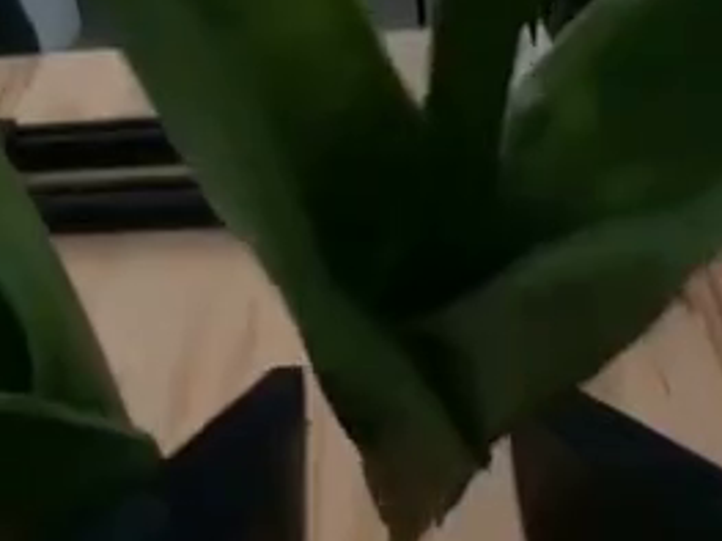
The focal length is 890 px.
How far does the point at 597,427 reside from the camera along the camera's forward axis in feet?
0.290

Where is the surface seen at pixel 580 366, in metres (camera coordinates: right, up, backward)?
(0.024, -0.010, -0.096)

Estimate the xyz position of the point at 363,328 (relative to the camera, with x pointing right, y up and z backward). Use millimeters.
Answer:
(0, -6, -98)

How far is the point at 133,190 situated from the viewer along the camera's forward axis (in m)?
0.431

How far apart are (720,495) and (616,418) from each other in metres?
0.019

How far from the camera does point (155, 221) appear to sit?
1.417ft

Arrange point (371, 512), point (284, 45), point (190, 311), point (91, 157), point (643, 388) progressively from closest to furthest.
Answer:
point (284, 45), point (371, 512), point (643, 388), point (190, 311), point (91, 157)

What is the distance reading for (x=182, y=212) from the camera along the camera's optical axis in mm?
430

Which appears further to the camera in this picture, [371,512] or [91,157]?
[91,157]

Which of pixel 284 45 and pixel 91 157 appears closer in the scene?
pixel 284 45

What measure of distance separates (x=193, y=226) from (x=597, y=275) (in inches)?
14.14

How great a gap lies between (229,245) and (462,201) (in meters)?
0.332

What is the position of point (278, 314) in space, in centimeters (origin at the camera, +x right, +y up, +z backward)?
(-3.6, -1.9, -38.7)

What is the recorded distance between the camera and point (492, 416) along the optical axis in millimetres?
102

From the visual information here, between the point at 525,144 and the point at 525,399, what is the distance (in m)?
0.029

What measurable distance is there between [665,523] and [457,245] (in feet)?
0.125

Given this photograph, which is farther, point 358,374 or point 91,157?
point 91,157

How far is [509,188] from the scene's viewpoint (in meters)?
0.094

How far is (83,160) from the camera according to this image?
1.482 ft

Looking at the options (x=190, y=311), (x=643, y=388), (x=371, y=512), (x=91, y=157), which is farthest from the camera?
(x=91, y=157)

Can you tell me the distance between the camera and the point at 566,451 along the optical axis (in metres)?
0.086

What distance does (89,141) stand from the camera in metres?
0.455

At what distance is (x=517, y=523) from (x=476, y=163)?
0.238 metres
